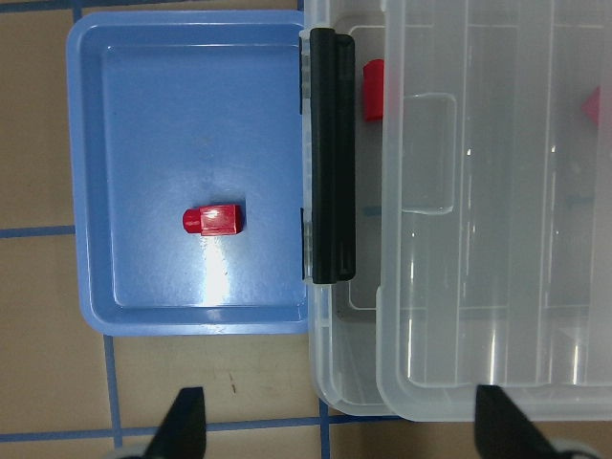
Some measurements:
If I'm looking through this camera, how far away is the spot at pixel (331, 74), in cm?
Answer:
about 31.1 centimetres
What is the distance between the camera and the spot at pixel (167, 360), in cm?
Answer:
about 49.8 centimetres
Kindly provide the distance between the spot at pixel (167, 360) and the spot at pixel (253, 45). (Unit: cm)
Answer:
about 35.8 centimetres
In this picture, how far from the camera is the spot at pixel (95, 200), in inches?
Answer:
about 18.4 inches
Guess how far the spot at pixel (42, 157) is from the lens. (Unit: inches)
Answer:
about 18.8 inches
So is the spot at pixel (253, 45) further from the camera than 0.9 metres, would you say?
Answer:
no
